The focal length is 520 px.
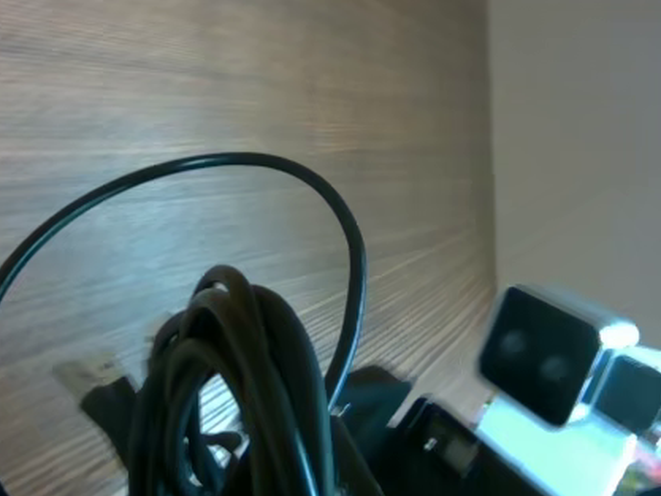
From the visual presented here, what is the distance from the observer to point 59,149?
23.4 centimetres

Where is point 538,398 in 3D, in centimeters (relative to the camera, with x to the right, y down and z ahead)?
(7.2, 5.3, 18.2)

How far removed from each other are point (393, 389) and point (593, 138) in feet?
2.125

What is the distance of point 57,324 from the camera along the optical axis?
0.769ft

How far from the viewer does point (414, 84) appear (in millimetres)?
553

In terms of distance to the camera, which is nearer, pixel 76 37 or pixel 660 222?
pixel 76 37

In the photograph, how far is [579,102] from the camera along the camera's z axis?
721 mm

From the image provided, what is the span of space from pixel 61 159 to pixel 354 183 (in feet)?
0.867

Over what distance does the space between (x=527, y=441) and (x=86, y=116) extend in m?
0.239

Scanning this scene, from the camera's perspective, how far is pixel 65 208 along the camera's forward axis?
0.235m

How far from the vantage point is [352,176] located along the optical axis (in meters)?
0.451

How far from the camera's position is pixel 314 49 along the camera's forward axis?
0.403 m

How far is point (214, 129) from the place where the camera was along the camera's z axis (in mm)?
316

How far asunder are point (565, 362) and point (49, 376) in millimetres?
218

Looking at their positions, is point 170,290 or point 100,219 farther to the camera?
point 170,290

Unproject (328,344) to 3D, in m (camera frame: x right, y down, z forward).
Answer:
(-0.002, 0.080, 0.426)

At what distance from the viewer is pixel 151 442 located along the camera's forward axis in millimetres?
114

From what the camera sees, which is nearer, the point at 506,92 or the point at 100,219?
the point at 100,219

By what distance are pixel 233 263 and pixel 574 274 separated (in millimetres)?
599

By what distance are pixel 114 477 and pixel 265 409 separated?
0.235 m

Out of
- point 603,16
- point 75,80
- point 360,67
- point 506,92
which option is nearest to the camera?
point 75,80

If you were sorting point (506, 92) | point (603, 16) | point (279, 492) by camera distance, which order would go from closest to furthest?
point (279, 492), point (603, 16), point (506, 92)

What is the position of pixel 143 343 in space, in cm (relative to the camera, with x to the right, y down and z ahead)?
(-10.2, 5.2, 27.4)
